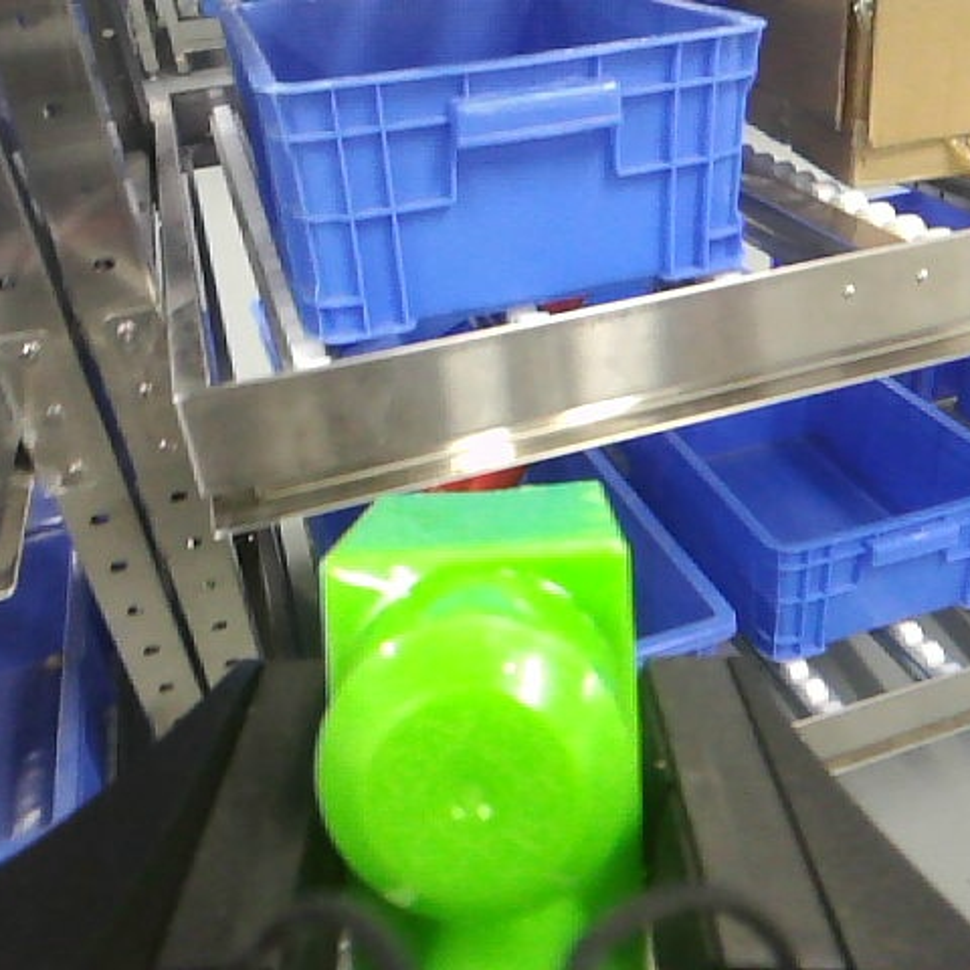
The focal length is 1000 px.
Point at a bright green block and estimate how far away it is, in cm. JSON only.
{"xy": [481, 746], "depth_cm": 8.5}
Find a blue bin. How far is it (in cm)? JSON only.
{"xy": [853, 554], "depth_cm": 106.5}
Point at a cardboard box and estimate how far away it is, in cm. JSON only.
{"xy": [886, 89], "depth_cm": 79.5}
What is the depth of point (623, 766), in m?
0.09
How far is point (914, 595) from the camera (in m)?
1.13
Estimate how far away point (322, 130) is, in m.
0.57
